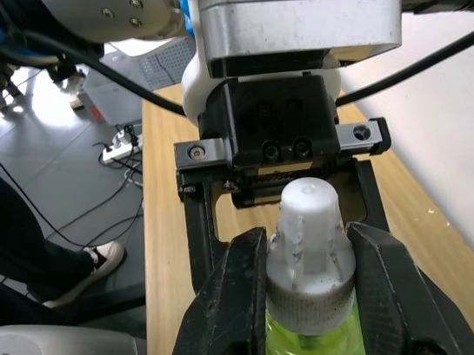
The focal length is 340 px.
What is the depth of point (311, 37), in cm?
7.7
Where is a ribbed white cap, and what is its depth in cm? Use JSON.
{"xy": [310, 257], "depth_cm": 8.5}
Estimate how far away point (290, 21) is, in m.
0.075
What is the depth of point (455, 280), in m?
0.290
